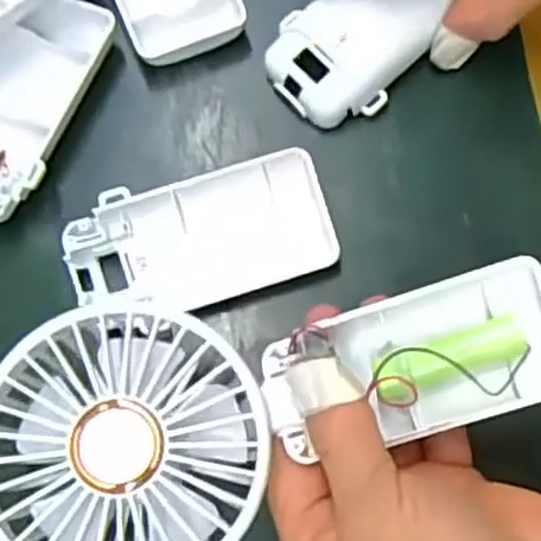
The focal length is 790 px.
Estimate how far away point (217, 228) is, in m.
0.280
